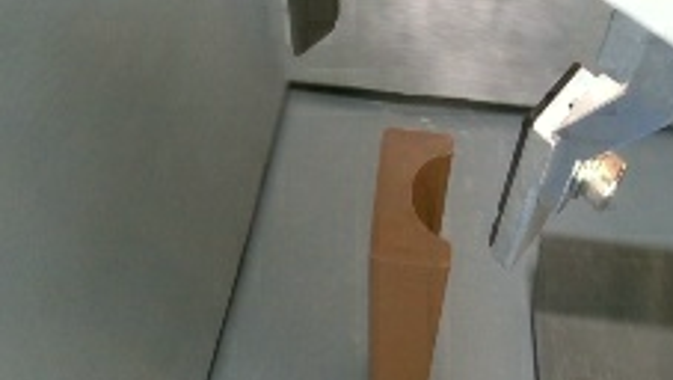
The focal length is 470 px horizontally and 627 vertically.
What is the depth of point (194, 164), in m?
0.319
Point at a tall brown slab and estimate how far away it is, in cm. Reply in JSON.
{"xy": [410, 268], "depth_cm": 16.2}
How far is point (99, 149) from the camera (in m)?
0.272
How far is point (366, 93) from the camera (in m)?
0.416
